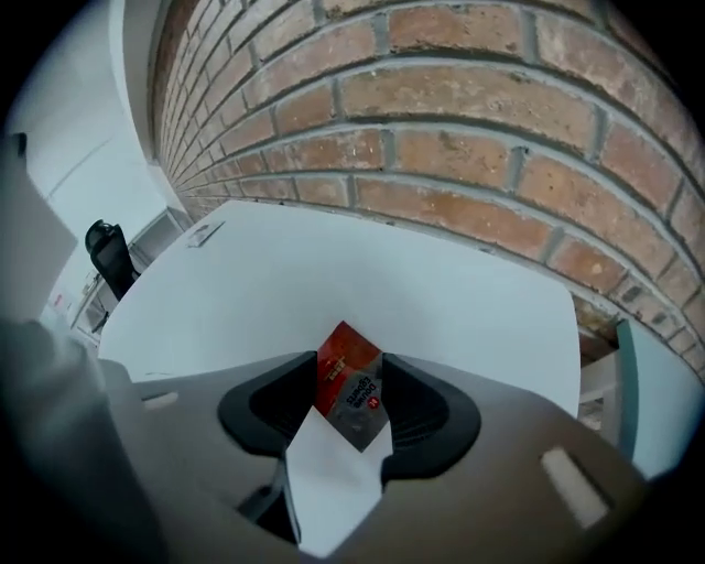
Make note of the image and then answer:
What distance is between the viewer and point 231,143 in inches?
9.32

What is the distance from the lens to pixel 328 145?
0.161 metres

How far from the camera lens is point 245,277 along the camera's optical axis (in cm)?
17.9

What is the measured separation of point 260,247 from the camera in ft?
0.697

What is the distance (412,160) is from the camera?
12.9 centimetres

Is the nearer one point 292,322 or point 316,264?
point 292,322

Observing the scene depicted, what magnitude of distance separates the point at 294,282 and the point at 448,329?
0.144 m

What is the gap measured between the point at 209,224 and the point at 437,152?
17.75 inches

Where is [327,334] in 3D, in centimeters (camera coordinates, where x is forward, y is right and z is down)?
(12.4, -1.8, 4.4)

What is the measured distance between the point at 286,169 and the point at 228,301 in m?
0.208

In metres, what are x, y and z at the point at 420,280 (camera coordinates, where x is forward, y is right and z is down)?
(0.141, 0.061, 0.003)

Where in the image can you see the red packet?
(350, 389)

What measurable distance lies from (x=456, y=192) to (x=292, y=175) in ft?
0.746

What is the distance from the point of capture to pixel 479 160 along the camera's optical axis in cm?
9.6

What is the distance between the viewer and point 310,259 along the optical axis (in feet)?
0.593

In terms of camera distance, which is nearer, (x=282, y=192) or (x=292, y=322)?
(x=292, y=322)

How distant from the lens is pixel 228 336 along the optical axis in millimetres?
131

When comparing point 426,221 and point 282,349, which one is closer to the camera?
point 282,349
